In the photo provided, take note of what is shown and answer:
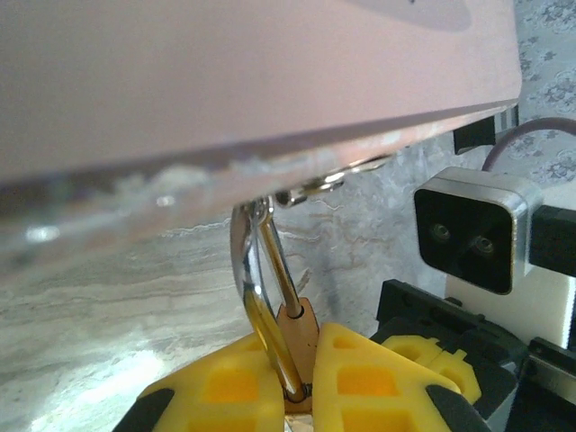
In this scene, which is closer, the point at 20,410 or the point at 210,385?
the point at 210,385

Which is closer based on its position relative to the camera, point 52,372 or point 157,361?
point 52,372

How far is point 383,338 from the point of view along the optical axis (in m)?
0.149

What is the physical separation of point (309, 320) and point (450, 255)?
0.090 m

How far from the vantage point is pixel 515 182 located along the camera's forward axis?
0.130 metres

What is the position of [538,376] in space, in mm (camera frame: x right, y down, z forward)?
(98, 64, 139)

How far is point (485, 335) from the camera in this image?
0.467 ft

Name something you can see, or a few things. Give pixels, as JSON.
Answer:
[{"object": "pink tin", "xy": [252, 72]}]

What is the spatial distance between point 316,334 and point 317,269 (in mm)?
100

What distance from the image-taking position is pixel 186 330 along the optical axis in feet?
0.401

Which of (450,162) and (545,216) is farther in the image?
(450,162)

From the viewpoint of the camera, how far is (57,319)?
0.092m

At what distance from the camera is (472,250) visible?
0.139 meters

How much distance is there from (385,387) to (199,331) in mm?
80

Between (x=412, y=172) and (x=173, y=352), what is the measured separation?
0.776ft

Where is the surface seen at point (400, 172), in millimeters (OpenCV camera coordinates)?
(82, -34, 270)

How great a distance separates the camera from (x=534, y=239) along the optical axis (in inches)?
5.03

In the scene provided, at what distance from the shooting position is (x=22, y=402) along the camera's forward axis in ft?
0.282
